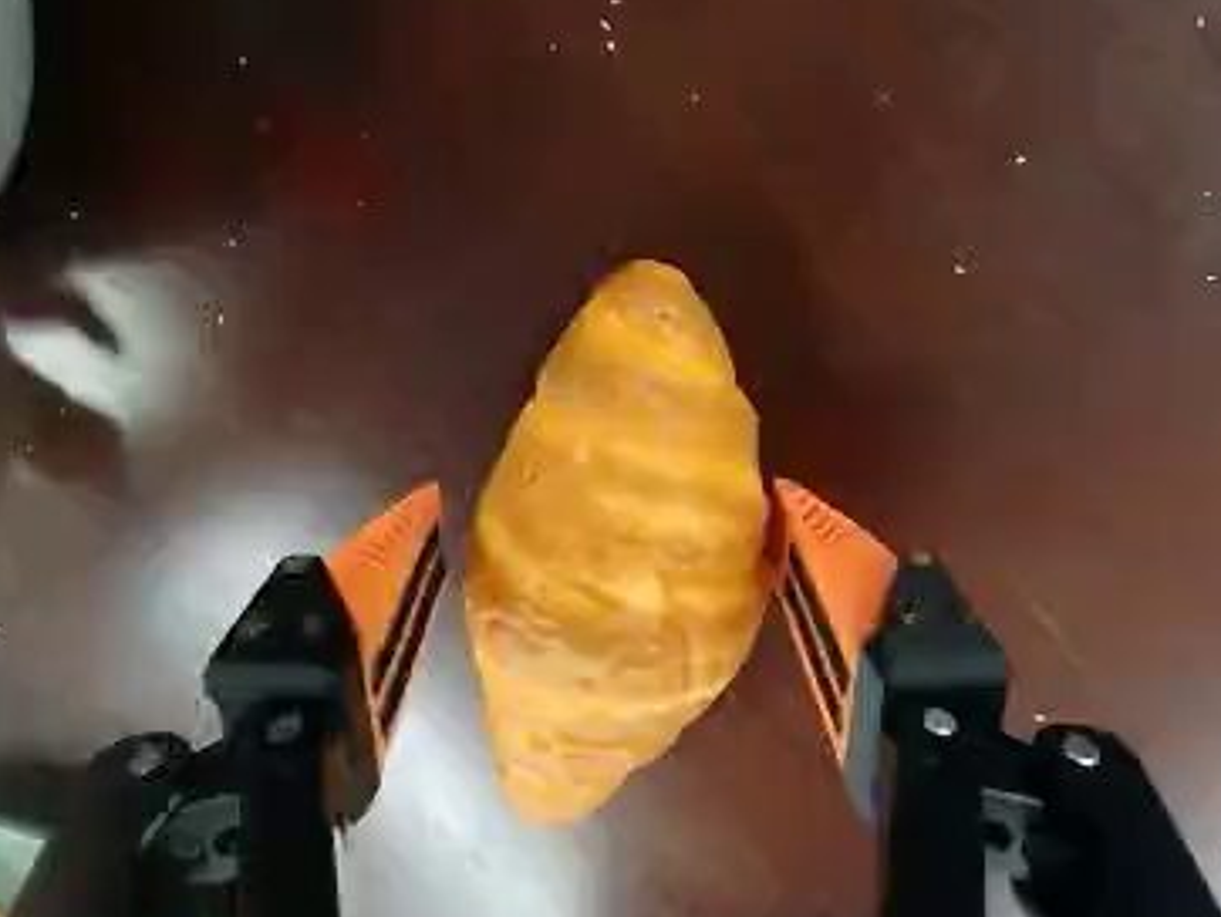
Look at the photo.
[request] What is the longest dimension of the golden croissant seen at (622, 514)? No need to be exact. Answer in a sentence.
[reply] Tip to tip, the golden croissant seen at (622, 514) measures about 12 centimeters.
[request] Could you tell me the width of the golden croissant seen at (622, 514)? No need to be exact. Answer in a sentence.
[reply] From the image, the width of the golden croissant seen at (622, 514) is estimated at 6 centimeters.
